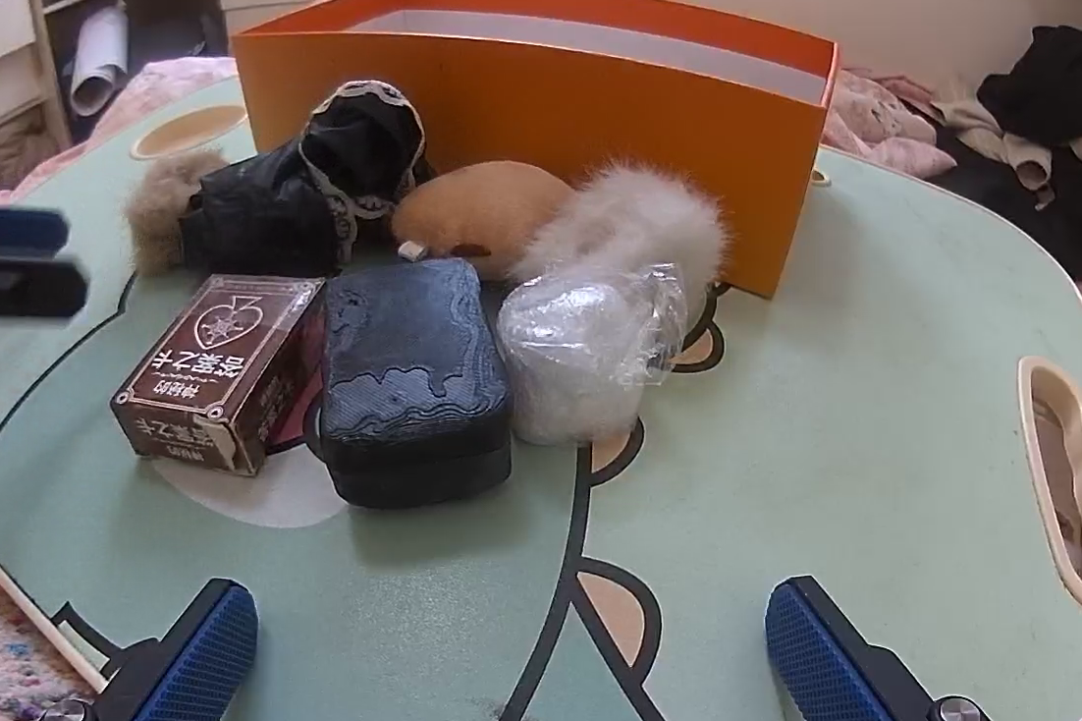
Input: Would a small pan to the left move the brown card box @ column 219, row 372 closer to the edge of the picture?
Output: no
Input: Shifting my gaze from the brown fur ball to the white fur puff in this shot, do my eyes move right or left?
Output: right
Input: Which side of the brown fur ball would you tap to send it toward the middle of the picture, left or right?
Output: left
